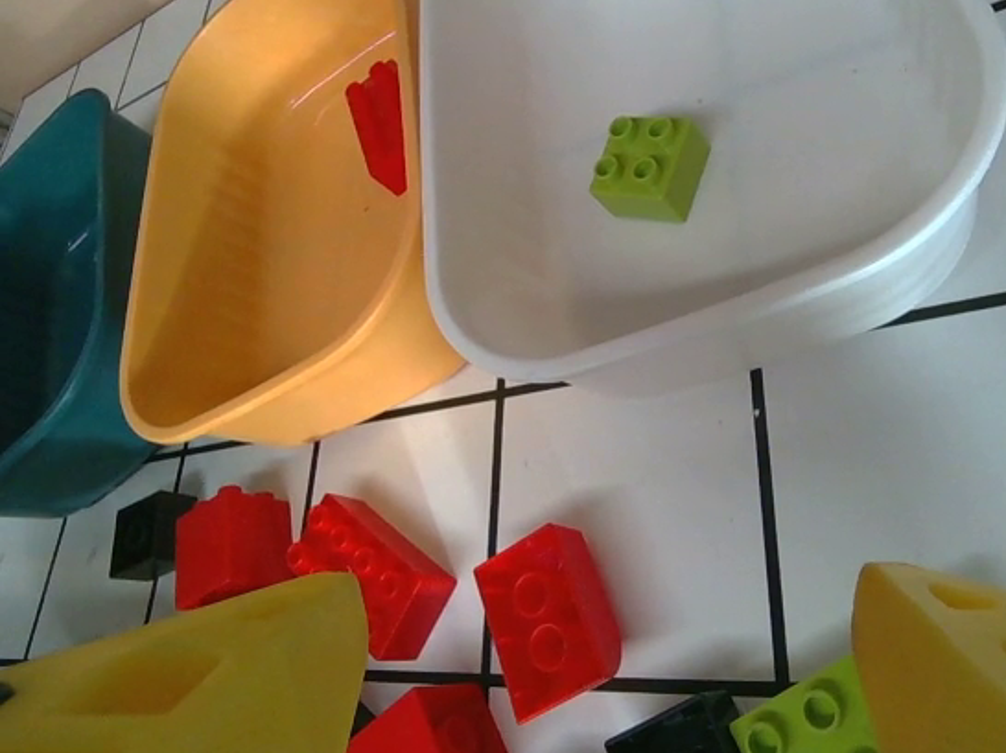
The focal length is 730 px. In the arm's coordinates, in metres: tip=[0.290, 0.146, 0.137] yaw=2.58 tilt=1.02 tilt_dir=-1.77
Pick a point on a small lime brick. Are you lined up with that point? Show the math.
Small lime brick: pixel (649, 170)
Where the gripper would land, going straight down: (840, 651)
Gap right in the picture: about -0.033 m
Gap up in the picture: about 0.152 m
Picture right, in the arm's axes = (cos(yaw), sin(yaw)) = (cos(2.58), sin(2.58)) = (-0.846, 0.533)
Picture up, in the arm's axes = (-sin(yaw), cos(yaw)) = (-0.533, -0.846)
Move = gap right * picture right + gap up * picture up = -0.033 * (-0.846, 0.533) + 0.152 * (-0.533, -0.846) = (-0.053, -0.146) m
Target = tip + move = (0.290, 0.146) + (-0.053, -0.146) = (0.237, 0.000) m
Distance to move = sqrt((-0.053)^2 + (-0.146)^2) = 0.155 m
Lined up (within 0.02 m)? 0.155 >= 0.02, so no
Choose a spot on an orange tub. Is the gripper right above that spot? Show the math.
Orange tub: pixel (280, 323)
Where the gripper would land, going straight down: (840, 651)
Gap right in the picture: about -0.241 m
Gap up in the picture: about 0.156 m
Picture right, in the arm's axes = (cos(yaw), sin(yaw)) = (cos(2.58), sin(2.58)) = (-0.846, 0.533)
Picture up, in the arm's axes = (-sin(yaw), cos(yaw)) = (-0.533, -0.846)
Move = gap right * picture right + gap up * picture up = -0.241 * (-0.846, 0.533) + 0.156 * (-0.533, -0.846) = (0.121, -0.260) m
Target = tip + move = (0.290, 0.146) + (0.121, -0.260) = (0.411, -0.114) m
Distance to move = sqrt(0.121^2 + (-0.260)^2) = 0.287 m
Lined up (within 0.02 m)? 0.287 >= 0.02, so no
